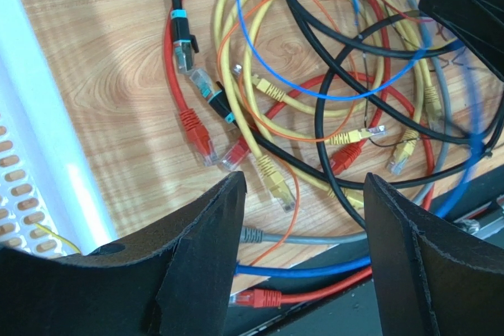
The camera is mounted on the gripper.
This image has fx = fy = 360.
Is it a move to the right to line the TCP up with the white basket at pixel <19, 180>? Nope
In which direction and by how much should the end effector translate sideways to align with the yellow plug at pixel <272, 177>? Left by 0.9 in
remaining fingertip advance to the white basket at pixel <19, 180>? 1.5 in
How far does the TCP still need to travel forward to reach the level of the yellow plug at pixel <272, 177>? 2.3 in
